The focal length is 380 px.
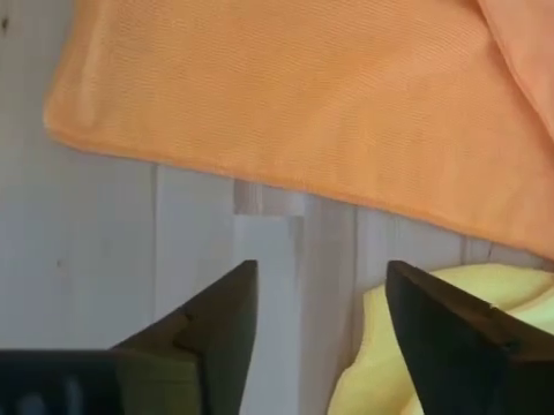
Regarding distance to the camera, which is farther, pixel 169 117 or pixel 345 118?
pixel 345 118

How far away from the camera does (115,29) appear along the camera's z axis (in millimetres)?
208

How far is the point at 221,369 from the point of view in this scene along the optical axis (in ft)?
0.224

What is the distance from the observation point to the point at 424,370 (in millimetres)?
82

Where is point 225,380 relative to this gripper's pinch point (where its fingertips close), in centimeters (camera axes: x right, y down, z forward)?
(-2.4, 1.4, -3.7)

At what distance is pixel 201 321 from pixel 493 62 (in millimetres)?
276

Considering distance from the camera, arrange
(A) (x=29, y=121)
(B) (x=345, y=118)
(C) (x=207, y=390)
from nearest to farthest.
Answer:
(C) (x=207, y=390), (A) (x=29, y=121), (B) (x=345, y=118)

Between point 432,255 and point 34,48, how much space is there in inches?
10.42

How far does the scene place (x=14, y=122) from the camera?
200 millimetres

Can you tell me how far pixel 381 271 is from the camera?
242 mm

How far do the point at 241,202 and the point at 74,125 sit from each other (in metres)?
0.100

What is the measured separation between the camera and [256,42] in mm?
223

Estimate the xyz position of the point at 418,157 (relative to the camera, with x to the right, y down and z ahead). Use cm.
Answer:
(9.4, -3.3, 24.5)

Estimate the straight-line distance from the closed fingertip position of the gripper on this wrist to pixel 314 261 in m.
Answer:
0.126

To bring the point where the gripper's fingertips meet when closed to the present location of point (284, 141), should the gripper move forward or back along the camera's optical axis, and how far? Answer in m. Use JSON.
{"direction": "forward", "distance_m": 0.119}

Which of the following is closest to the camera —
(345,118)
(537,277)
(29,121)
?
(29,121)

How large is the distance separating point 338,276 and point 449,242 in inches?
3.24

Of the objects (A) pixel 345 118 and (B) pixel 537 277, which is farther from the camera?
(B) pixel 537 277

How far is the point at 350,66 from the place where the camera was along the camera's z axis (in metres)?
0.235

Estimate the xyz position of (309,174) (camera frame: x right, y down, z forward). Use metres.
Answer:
(0.020, -0.020, 0.231)

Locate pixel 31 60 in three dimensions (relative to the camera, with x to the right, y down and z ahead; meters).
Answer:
(-0.129, -0.078, 0.201)

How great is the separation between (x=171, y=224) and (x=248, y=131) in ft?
0.230

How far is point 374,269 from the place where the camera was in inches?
9.49

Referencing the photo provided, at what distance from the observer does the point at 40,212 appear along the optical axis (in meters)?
0.203

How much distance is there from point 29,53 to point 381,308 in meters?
0.245

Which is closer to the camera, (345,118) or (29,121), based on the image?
(29,121)

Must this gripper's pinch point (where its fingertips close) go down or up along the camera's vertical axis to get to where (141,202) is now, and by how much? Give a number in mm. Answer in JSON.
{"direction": "up", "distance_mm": 22}
